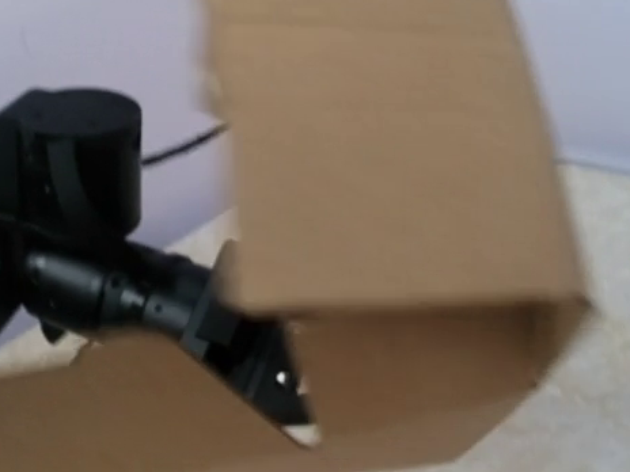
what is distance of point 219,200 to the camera The distance from the camera to point 219,200 is 907mm.
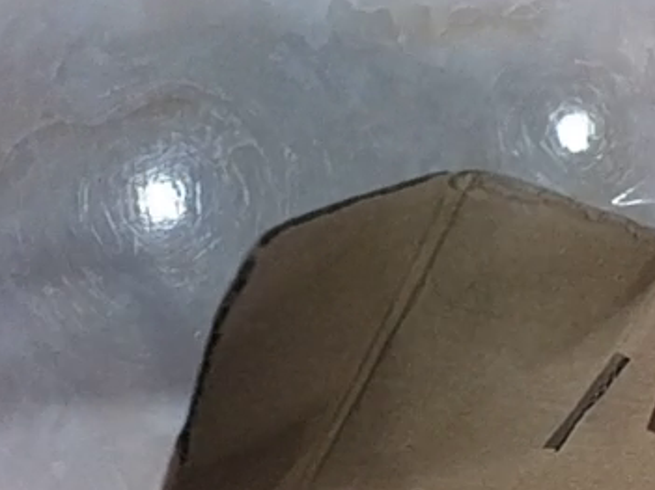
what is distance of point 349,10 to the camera The distance from the camera to point 349,10 is 185mm.
